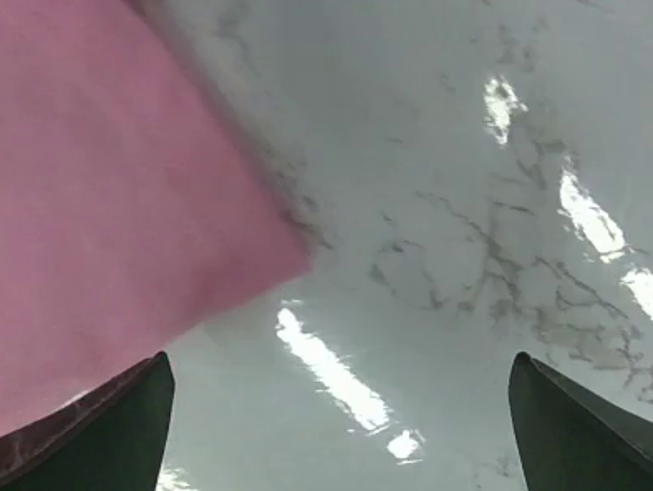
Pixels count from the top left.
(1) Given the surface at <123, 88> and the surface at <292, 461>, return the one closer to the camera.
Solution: the surface at <123, 88>
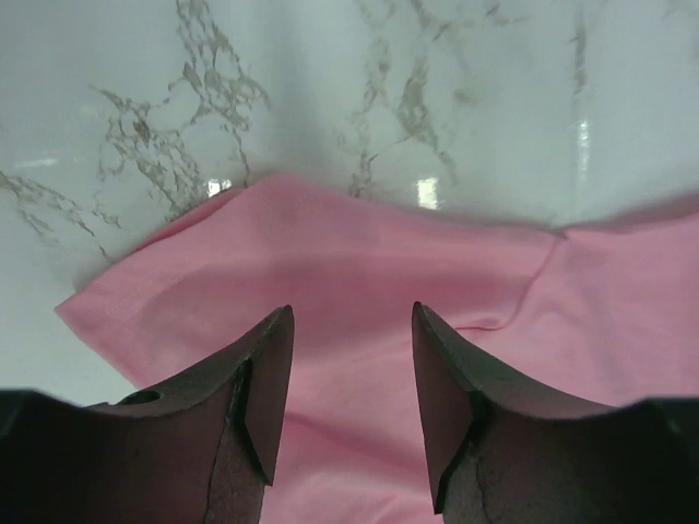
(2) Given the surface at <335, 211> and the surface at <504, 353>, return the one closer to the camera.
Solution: the surface at <335, 211>
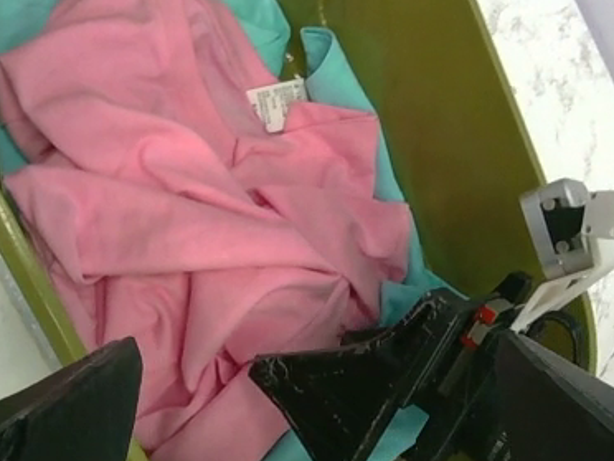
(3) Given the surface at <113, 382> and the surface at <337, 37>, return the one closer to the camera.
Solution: the surface at <113, 382>
